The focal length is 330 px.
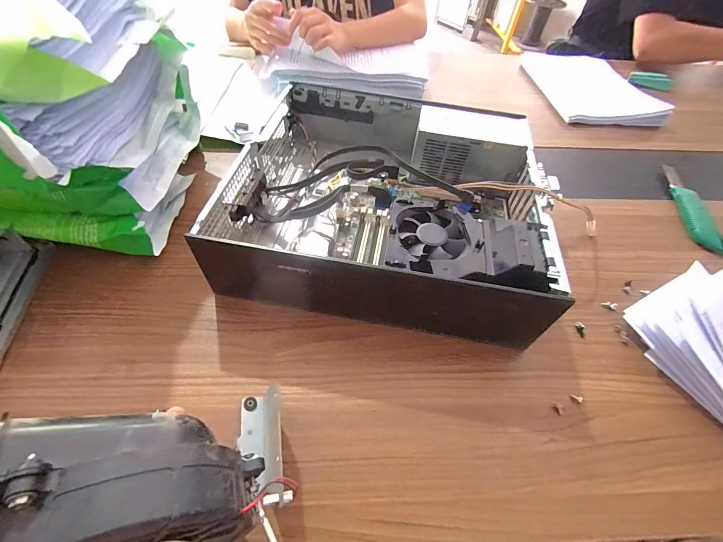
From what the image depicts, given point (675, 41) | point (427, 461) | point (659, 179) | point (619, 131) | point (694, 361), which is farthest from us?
point (675, 41)

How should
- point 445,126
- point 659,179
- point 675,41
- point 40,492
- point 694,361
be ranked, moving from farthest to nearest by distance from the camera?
point 675,41, point 659,179, point 445,126, point 694,361, point 40,492

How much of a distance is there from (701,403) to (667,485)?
0.315ft

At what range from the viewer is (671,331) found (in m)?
0.357

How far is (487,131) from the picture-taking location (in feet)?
1.568

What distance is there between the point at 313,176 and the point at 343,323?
249 mm

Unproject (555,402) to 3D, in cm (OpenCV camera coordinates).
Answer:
(19.8, 13.4, 34.2)

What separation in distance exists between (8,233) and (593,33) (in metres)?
1.644

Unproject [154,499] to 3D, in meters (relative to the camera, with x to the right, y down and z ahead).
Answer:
(-0.087, 0.097, 0.141)

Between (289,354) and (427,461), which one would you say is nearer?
(427,461)

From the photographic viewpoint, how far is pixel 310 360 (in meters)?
0.356

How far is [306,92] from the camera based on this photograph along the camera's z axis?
1.750 feet

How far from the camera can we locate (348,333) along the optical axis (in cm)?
37.7

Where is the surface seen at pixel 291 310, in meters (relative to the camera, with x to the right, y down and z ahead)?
(-0.081, 0.046, 0.387)

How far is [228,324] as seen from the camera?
374 millimetres

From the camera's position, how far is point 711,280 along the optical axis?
1.349ft

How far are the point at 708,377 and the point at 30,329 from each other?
70.4 cm

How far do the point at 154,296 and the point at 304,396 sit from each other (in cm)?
21.8

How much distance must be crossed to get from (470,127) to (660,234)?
348 millimetres

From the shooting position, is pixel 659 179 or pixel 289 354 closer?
pixel 289 354

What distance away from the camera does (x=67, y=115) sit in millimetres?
319

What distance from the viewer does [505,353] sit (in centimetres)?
37.4
